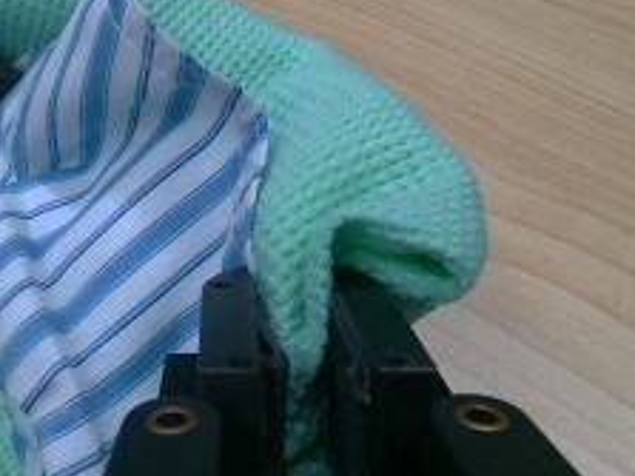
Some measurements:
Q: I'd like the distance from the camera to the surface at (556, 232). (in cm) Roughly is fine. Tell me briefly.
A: 17 centimetres.
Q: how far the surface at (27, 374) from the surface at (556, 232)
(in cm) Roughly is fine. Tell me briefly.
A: That's roughly 13 centimetres.
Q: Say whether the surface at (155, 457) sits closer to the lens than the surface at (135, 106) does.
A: Yes
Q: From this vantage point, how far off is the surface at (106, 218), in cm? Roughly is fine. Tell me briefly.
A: Roughly 11 centimetres.
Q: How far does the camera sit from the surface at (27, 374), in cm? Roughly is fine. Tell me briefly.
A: The depth is 10 centimetres.
